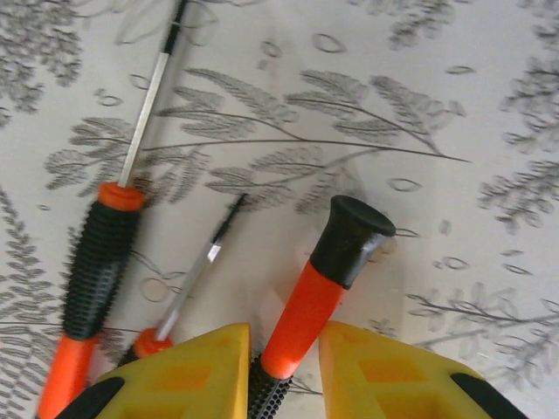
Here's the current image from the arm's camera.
Which object, the spot at (405, 252) or the spot at (81, 386), has more distance to the camera?
=> My answer is the spot at (81, 386).
Quick one: depth of the spot at (303, 142)?
=> 83 millimetres.
In this picture, how far from the camera is the spot at (452, 41)?
=> 72 millimetres or so.
How far does the spot at (516, 240) lie from the point of view of this shot?
=> Its depth is about 80 millimetres.
So how far away from us is the spot at (428, 323) in this picture?
=> Its depth is about 88 millimetres.
camera to the spot at (323, 300) distance pls
=> That's 79 millimetres.
